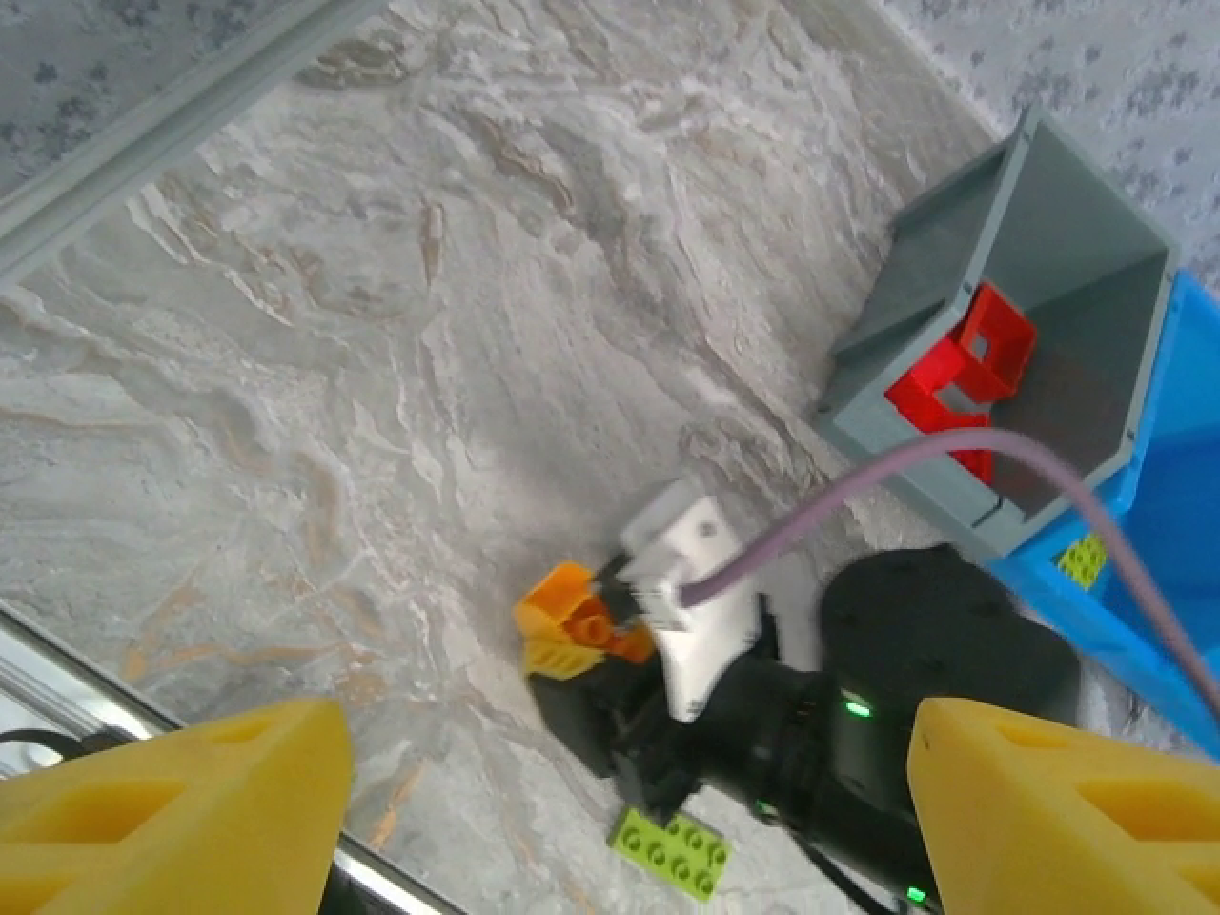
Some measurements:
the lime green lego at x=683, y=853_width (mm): 31
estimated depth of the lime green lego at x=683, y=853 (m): 0.39
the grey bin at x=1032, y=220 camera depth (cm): 54
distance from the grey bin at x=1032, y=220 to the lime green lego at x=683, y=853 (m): 0.49
